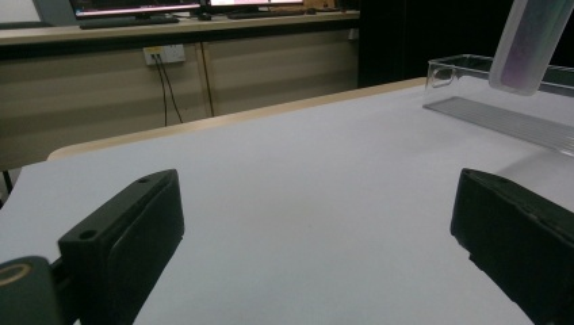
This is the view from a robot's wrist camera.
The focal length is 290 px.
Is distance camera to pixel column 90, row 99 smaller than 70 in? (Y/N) Y.
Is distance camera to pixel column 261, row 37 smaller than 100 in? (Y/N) Y.
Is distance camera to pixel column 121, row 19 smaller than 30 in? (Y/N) N.
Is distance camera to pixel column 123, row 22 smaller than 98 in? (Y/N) Y.
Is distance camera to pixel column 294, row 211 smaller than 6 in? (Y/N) N.
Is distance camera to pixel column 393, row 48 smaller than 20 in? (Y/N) N.
